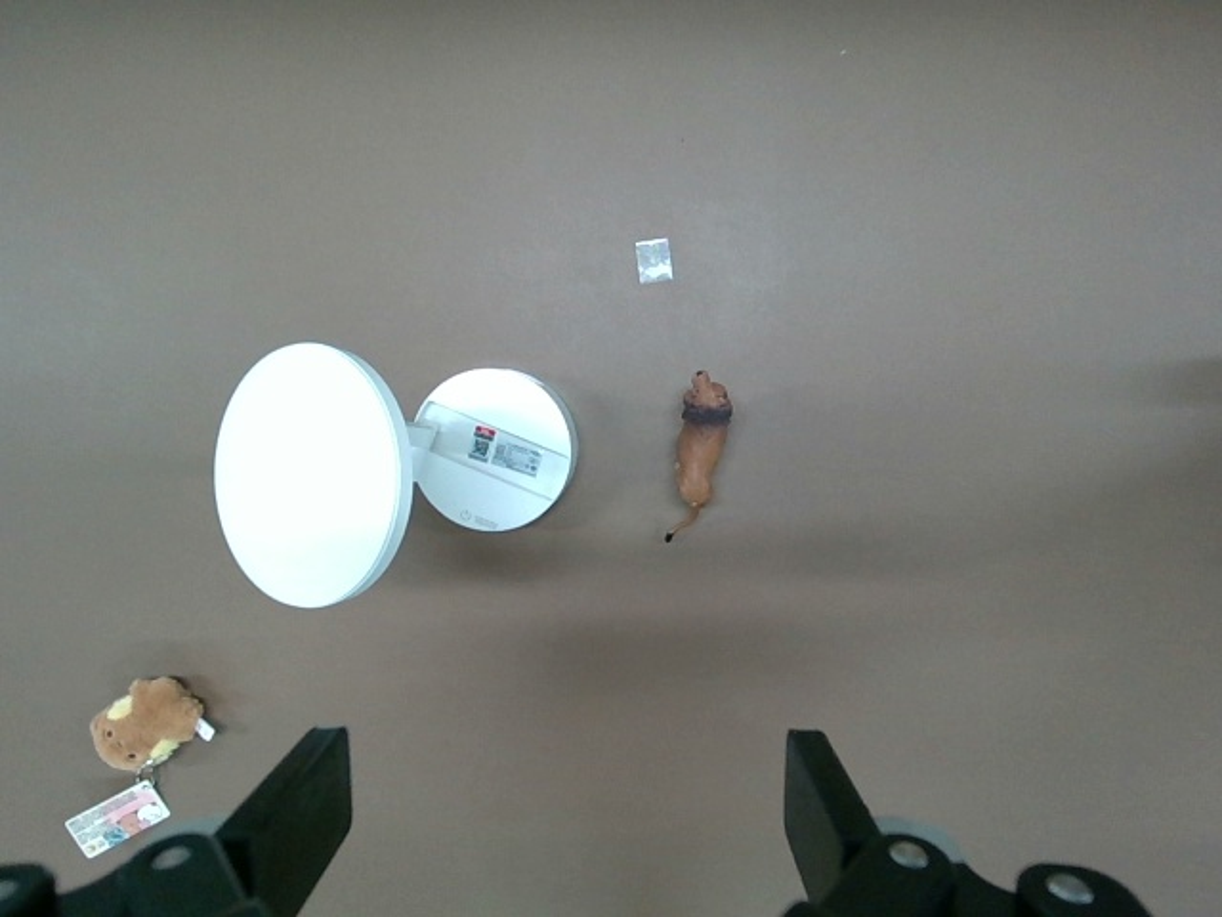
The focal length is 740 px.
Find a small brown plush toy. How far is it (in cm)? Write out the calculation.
Location: (146, 725)
Edge pixels: (104, 761), (183, 690)
Apparent size = √((183 - 104)² + (761 - 690)²) = 106 px
Physical size ≈ 8.2 cm
Distance = focal length × physical size / apparent size = 740 × 8.2 / 106 = 57.2 cm
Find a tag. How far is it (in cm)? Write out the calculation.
Location: (134, 810)
Edge pixels: (76, 841), (158, 797)
Apparent size = √((158 - 76)² + (841 - 797)²) = 93 px
Physical size ≈ 8.2 cm
Distance = focal length × physical size / apparent size = 740 × 8.2 / 93 = 65.2 cm
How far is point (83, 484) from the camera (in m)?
0.589
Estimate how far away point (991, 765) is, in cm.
56.3
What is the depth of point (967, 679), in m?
0.557
